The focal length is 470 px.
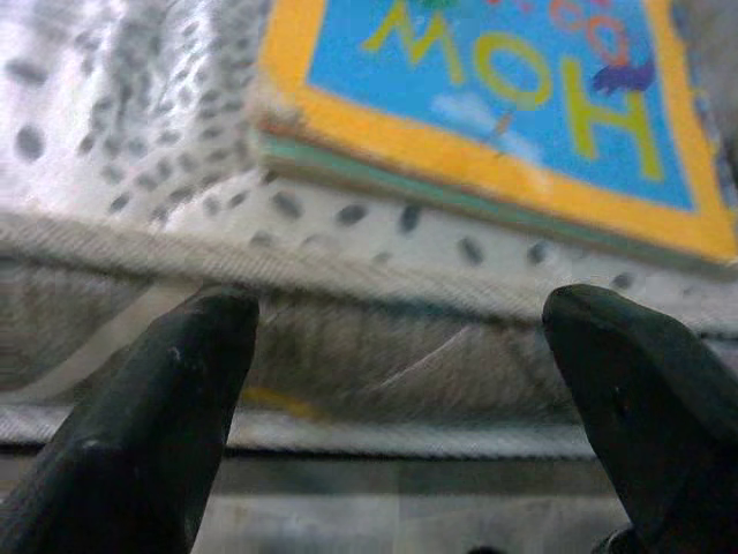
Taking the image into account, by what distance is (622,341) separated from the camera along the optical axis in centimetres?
7.4

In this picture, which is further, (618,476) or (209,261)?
(209,261)

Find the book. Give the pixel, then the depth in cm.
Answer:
[484,104], 13.6 cm

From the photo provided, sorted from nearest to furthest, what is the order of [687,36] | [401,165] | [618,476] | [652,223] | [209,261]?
1. [618,476]
2. [209,261]
3. [401,165]
4. [652,223]
5. [687,36]

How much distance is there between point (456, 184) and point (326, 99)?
4.0 cm

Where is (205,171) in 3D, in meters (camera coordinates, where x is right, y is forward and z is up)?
(-0.039, 0.111, 0.025)

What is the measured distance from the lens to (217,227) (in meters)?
0.106

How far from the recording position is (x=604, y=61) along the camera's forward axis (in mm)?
162

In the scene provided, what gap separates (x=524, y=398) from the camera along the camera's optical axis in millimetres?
135

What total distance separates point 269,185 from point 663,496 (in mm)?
96

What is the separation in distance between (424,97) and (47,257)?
0.098 meters

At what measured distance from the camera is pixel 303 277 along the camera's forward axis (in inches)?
4.14

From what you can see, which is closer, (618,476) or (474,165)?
(618,476)

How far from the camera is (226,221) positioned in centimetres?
10.8

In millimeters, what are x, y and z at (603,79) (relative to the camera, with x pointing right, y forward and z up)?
(78, 159, 67)

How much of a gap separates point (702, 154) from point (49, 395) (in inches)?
8.41

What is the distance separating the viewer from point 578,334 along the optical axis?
8.9 cm

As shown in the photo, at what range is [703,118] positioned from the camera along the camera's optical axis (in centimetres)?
16.9
